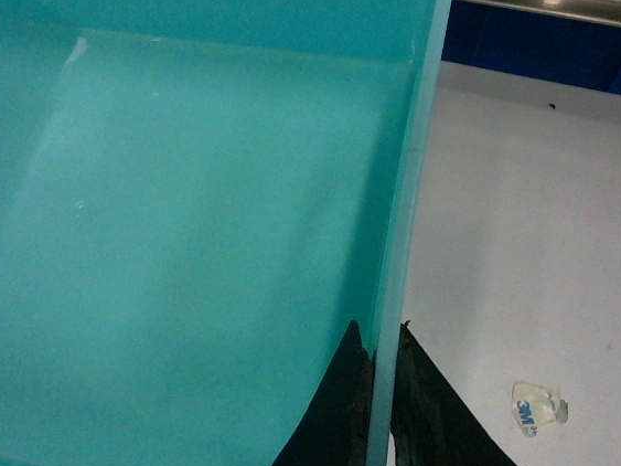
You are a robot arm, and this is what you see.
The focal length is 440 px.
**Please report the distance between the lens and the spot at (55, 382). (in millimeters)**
Roughly 206 mm from the viewpoint.

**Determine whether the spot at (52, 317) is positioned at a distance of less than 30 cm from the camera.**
Yes.

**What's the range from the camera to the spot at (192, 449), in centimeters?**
It's roughly 18.7 cm from the lens.

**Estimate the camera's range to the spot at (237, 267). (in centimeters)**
Its depth is about 20.8 cm.

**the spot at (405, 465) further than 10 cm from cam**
No.

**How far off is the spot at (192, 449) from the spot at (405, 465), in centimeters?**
Approximately 13.8 cm.

